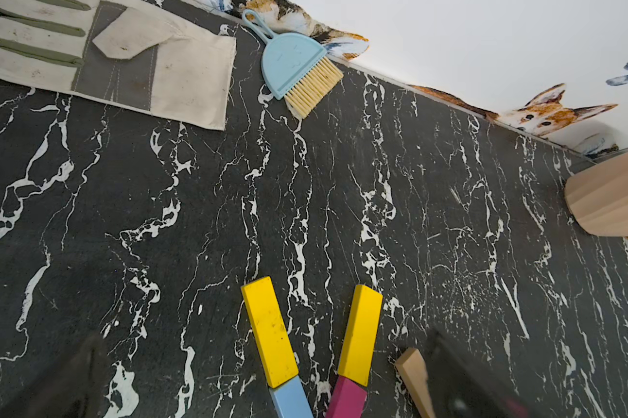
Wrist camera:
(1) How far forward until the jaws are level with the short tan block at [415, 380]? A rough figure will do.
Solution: The short tan block at [415, 380]: 15 centimetres.
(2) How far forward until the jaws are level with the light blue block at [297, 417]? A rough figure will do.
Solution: The light blue block at [297, 417]: 11 centimetres.
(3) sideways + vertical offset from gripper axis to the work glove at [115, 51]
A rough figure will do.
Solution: The sideways and vertical offset from the gripper's axis to the work glove at [115, 51] is 17 centimetres to the left and 3 centimetres up.
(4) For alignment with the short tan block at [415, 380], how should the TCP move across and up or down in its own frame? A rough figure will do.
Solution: Aligning the claw with the short tan block at [415, 380] in gripper coordinates takes 16 centimetres to the right and 27 centimetres down.
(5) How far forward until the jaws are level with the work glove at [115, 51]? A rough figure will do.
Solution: The work glove at [115, 51]: 31 centimetres.
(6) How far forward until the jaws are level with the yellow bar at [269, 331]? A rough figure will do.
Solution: The yellow bar at [269, 331]: 15 centimetres.
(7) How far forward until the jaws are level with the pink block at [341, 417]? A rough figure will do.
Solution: The pink block at [341, 417]: 11 centimetres.
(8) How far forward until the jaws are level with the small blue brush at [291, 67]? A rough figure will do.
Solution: The small blue brush at [291, 67]: 39 centimetres.
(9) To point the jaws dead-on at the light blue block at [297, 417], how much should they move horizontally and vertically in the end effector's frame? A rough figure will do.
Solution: You'd move 3 centimetres to the right and 24 centimetres down.
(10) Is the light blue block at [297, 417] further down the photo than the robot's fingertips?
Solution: Yes.
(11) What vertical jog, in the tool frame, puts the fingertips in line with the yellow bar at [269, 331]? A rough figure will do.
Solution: In the gripper frame, the vertical correction needed to align with the yellow bar at [269, 331] is 19 centimetres down.
